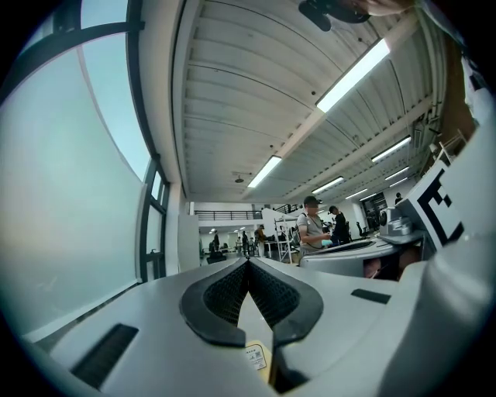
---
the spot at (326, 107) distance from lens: 1.04 m
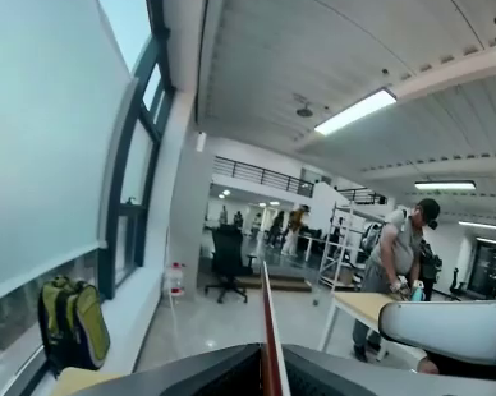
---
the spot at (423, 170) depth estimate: 2.88 m
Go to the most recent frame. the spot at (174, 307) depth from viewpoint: 1.88 m
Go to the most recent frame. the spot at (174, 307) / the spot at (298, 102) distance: 3.07 m
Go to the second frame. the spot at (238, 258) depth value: 2.83 m
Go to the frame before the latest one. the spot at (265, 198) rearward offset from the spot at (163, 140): 3.10 m
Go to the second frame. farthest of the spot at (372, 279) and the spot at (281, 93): The spot at (281, 93)
